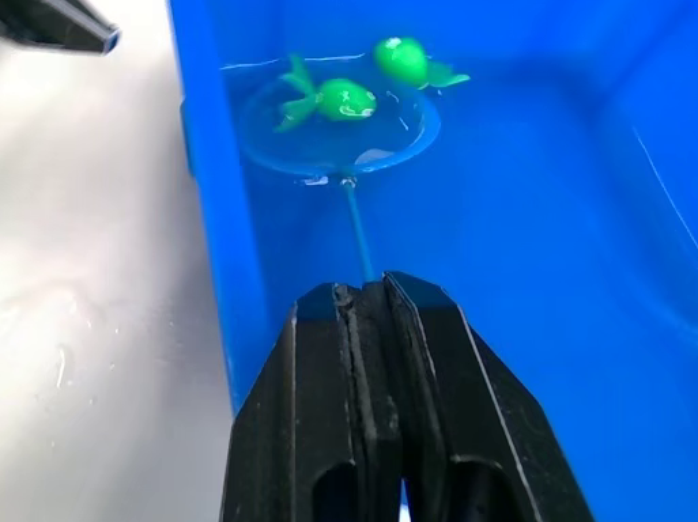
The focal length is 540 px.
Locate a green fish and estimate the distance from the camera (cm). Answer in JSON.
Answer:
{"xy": [329, 99], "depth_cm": 20.6}

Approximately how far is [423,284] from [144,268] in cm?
15.5

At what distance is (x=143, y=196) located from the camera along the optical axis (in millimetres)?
223

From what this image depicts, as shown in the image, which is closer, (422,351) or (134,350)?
(422,351)

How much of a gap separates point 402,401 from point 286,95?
0.574ft

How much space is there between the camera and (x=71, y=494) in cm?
16.4

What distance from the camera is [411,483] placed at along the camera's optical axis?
6.3 cm

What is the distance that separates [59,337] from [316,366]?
161 millimetres

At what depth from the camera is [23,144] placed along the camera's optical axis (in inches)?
9.08

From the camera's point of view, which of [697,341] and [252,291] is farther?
[697,341]

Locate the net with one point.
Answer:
(335, 132)

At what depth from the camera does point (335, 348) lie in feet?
0.223

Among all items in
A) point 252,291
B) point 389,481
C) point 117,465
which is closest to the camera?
point 389,481

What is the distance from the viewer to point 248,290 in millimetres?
109

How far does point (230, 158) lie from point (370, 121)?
96mm

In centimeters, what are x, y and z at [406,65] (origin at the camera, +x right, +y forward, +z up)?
(2.3, 22.2, 8.0)

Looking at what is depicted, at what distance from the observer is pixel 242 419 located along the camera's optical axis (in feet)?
0.203

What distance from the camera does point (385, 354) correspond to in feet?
0.235

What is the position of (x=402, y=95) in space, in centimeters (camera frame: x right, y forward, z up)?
(2.1, 22.1, 6.8)
